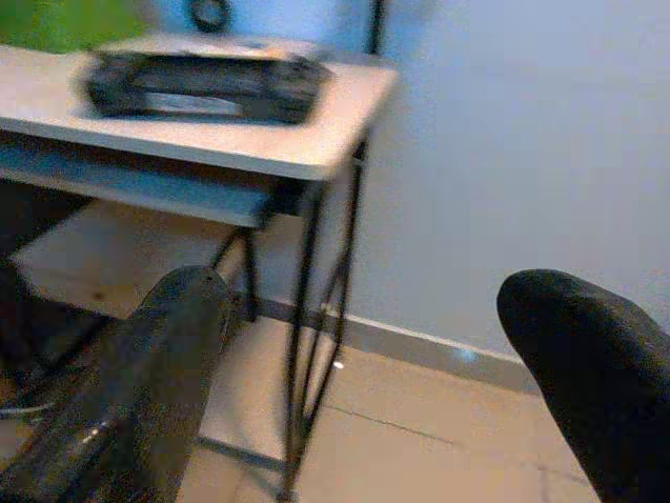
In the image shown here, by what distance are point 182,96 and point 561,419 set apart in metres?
0.402

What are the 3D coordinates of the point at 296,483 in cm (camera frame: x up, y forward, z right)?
(-45.7, 84.0, -7.7)

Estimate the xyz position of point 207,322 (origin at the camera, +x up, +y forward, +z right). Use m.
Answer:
(-0.015, 0.087, -0.026)

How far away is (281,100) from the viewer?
0.397 metres

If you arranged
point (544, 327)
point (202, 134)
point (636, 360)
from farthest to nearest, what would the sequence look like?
point (202, 134) > point (544, 327) > point (636, 360)

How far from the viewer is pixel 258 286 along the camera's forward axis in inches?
42.61

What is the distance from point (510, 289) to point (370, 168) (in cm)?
73.6

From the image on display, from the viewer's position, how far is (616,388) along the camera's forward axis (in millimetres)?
68

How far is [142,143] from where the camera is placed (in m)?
0.379

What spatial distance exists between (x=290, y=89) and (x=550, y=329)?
377 mm

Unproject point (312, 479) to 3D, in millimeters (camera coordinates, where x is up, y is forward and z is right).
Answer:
(-455, 852, -44)

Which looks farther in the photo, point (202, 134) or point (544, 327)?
point (202, 134)

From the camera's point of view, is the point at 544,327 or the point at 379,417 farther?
the point at 379,417

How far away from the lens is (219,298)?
0.097 meters

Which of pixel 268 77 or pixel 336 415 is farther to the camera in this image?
pixel 336 415

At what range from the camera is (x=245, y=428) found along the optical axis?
0.840 m

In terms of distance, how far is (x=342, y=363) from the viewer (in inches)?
42.94

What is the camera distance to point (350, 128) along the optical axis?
0.416m

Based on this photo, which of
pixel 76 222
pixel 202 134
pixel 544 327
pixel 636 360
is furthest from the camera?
pixel 76 222

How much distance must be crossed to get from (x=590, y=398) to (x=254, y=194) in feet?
1.276

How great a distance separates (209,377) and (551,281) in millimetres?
73

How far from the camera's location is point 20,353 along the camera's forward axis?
85.8cm
